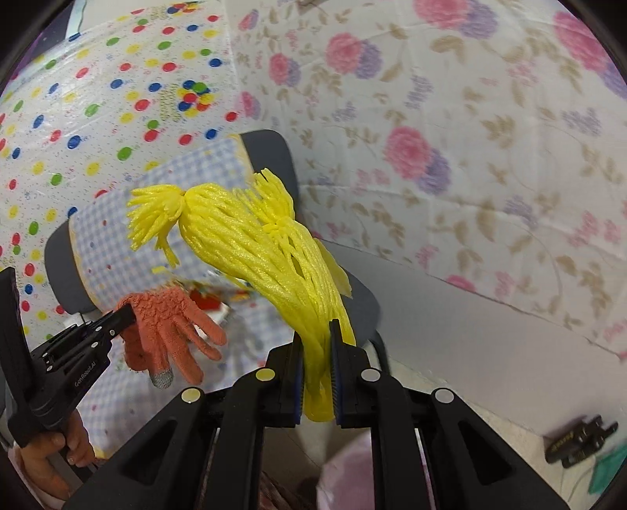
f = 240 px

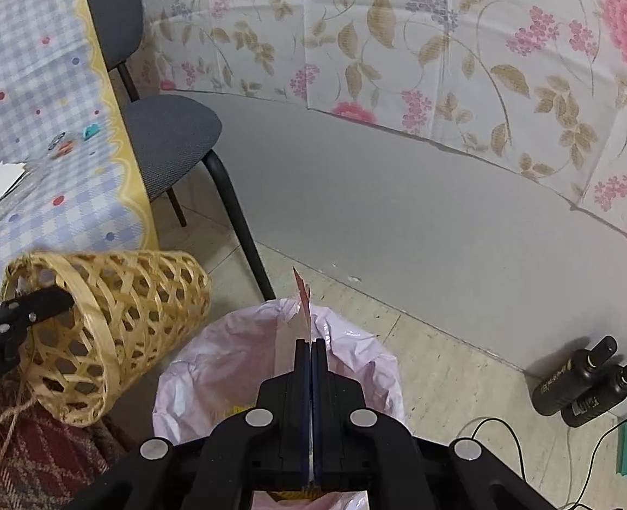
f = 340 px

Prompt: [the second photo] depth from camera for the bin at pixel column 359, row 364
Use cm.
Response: 36.7 centimetres

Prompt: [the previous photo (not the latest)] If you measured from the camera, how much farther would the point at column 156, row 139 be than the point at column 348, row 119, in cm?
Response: 10.8 centimetres

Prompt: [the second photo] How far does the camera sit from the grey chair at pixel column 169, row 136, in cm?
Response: 35.3 centimetres

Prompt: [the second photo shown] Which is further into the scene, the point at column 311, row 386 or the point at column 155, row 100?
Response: the point at column 155, row 100

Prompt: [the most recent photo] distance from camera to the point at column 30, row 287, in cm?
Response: 14.6 centimetres

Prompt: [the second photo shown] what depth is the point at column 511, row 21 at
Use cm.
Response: 27.4 centimetres

